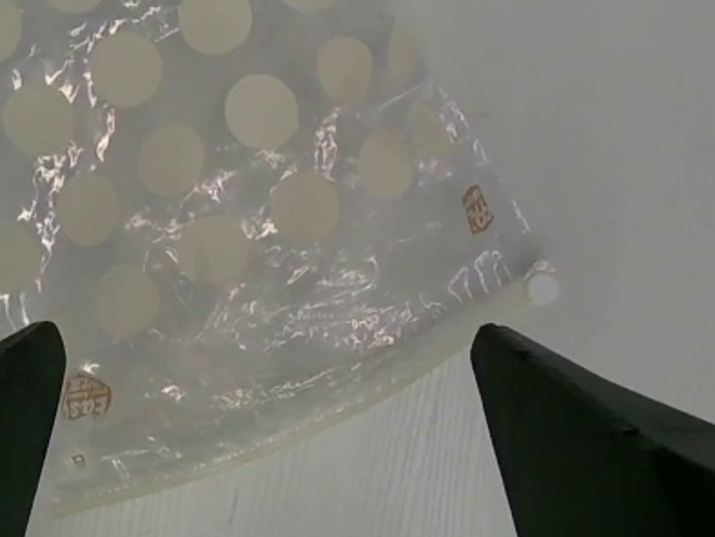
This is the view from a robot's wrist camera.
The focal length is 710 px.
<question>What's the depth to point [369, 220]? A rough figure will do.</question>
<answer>12 inches</answer>
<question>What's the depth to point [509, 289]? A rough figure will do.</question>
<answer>15 inches</answer>
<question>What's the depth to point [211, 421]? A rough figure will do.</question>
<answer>12 inches</answer>
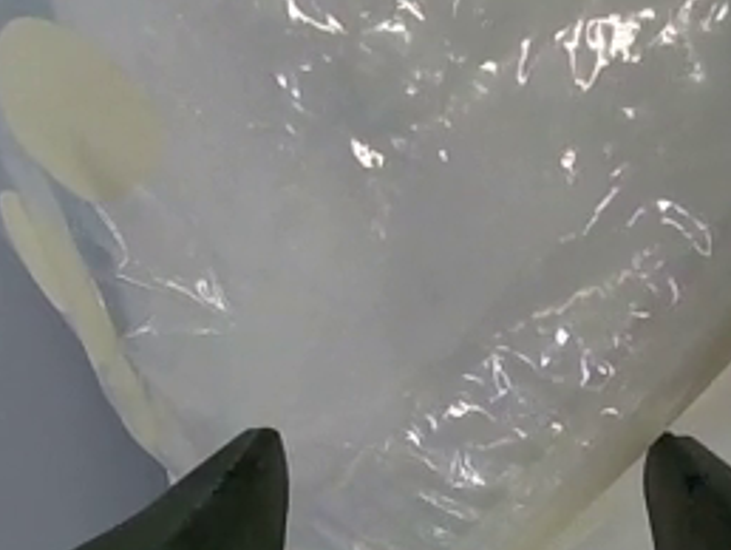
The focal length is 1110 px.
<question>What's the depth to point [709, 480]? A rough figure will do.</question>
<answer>5 inches</answer>
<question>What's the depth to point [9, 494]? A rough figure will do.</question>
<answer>20 inches</answer>
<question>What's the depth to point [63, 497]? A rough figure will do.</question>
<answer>20 inches</answer>
